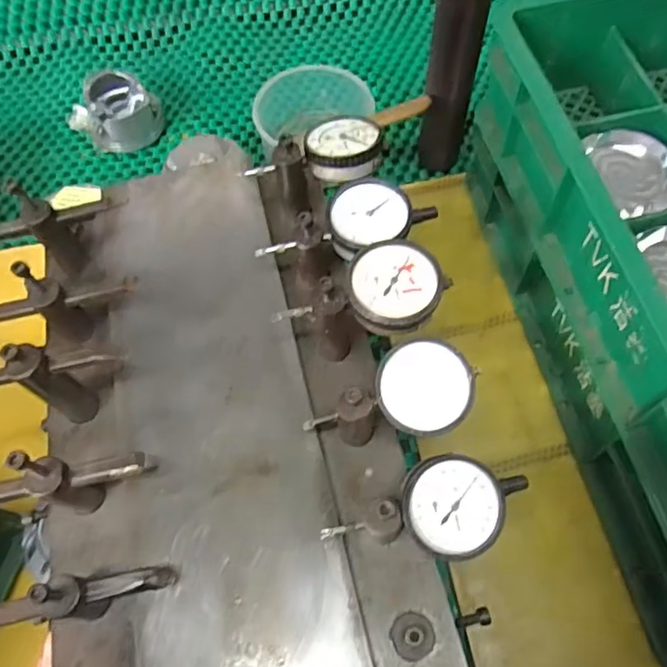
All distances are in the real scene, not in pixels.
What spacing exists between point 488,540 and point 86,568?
237 mm

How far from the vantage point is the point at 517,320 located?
567 mm

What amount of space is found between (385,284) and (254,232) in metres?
0.147

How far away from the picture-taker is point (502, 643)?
44.1 cm

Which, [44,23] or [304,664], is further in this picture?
[44,23]

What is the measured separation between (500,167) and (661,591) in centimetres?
35.9

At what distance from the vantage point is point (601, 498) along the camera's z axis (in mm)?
475

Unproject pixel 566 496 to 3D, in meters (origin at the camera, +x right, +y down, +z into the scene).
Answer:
(0.198, 0.139, 0.493)

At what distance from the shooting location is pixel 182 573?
332 millimetres

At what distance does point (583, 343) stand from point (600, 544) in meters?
0.175

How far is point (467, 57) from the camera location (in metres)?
0.539

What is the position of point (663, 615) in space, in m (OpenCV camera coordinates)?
(0.235, 0.201, 0.413)

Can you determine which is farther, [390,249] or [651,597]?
[651,597]

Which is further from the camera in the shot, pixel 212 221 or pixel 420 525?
pixel 212 221

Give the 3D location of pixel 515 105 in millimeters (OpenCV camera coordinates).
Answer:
(145, -181, 461)

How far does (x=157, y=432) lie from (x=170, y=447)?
1.4cm

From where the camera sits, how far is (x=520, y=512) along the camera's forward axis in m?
0.479

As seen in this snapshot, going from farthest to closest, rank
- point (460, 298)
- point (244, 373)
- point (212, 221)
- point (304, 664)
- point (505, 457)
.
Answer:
point (460, 298)
point (505, 457)
point (212, 221)
point (244, 373)
point (304, 664)

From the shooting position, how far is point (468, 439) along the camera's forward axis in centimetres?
52.3

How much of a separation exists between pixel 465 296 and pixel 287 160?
10.37 inches

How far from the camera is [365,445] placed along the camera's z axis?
368 millimetres

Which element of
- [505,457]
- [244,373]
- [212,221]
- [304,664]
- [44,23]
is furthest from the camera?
[44,23]

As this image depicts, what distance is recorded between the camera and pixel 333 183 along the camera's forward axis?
0.407m
